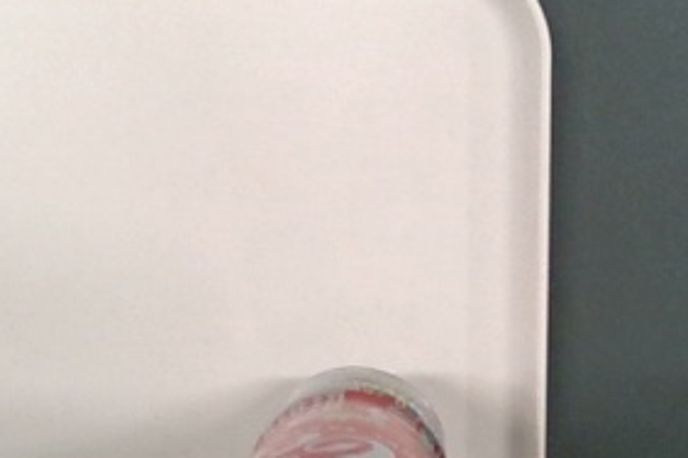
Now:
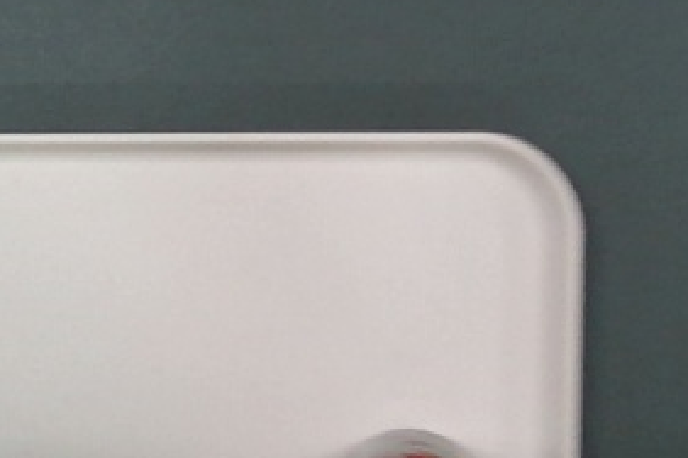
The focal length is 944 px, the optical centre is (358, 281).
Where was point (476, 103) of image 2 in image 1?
out of view
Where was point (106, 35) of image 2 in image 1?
out of view
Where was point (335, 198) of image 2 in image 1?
[281, 24]
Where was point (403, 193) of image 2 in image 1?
[357, 17]
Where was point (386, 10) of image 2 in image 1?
out of view
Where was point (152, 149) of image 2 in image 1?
out of view
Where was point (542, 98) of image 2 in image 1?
out of view
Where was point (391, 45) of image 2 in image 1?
out of view
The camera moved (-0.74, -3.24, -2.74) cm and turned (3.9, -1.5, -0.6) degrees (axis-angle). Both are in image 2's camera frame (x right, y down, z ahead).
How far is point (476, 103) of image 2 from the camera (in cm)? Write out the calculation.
Match in image 1: out of view, so can't triangulate
Estimated depth ≈ 32.8 cm
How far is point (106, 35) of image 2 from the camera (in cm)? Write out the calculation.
Match in image 1: out of view, so can't triangulate
Estimated depth ≈ 33.4 cm
